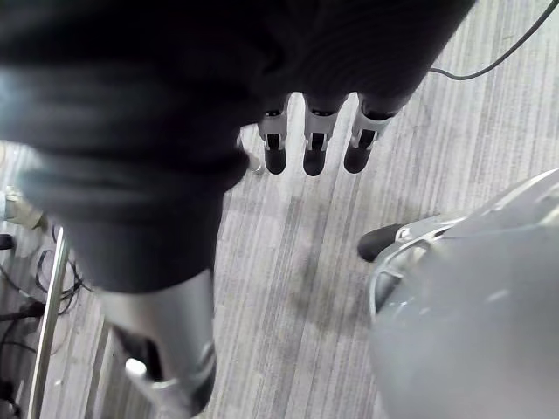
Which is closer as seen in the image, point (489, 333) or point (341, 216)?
point (489, 333)

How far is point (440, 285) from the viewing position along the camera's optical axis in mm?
184

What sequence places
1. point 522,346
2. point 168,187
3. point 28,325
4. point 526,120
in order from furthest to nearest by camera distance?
point 28,325 > point 526,120 > point 522,346 > point 168,187

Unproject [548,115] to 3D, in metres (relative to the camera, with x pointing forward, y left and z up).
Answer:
(0.510, -0.544, 0.208)

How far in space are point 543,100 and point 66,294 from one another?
1.300 metres

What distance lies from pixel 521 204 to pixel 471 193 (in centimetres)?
46.2

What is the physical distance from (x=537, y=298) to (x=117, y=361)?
0.883m

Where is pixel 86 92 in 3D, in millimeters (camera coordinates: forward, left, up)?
(42, 29, 20)

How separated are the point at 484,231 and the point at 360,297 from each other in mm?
434

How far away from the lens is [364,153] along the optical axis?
16.0cm

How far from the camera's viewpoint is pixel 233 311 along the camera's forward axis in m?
0.644

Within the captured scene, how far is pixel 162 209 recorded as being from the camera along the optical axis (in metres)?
0.054

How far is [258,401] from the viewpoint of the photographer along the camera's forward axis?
0.599 m

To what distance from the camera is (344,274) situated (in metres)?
0.584

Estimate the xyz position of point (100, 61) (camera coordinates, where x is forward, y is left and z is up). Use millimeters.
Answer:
(39, 26, 24)

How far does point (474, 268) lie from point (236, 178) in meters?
0.171

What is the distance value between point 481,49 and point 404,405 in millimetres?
711

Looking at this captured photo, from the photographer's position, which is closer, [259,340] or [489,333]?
[489,333]

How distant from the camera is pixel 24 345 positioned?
83.2 centimetres

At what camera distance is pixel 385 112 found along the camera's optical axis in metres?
0.104

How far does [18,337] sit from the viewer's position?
0.846 metres

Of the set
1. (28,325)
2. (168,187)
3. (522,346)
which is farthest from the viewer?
(28,325)

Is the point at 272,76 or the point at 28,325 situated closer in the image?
the point at 272,76
